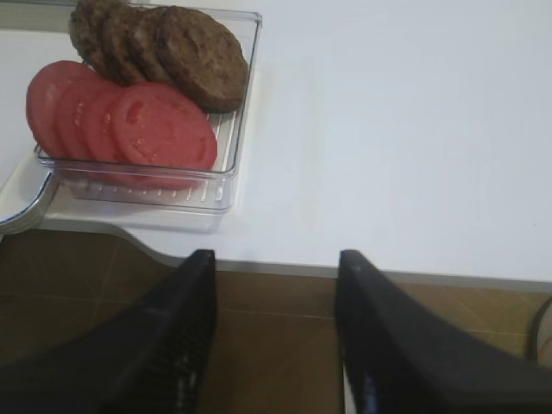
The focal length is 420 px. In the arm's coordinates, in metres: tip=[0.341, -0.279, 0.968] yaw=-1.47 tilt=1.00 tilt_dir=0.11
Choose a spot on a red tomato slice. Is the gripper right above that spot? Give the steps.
Red tomato slice: at (54, 78)
Where the gripper would land: (281, 389)
Offset right in the picture ≈ -0.153 m
Offset up in the picture ≈ 0.184 m
Picture right, in the arm's axes = (cos(yaw), sin(yaw)) = (cos(-1.47), sin(-1.47)) = (0.101, -0.995)
Picture up, in the arm's axes = (-sin(yaw), cos(yaw)) = (0.995, 0.101)
Move = offset right × picture right + offset up × picture up = -0.153 × (0.101, -0.995) + 0.184 × (0.995, 0.101) = (0.168, 0.171) m
Target = tip + move = (0.341, -0.279) + (0.168, 0.171) = (0.509, -0.108) m
Length of the move = √(0.168² + 0.171²) = 0.240 m
Lined up (within 0.02 m)? 0.240 ≥ 0.02, so no
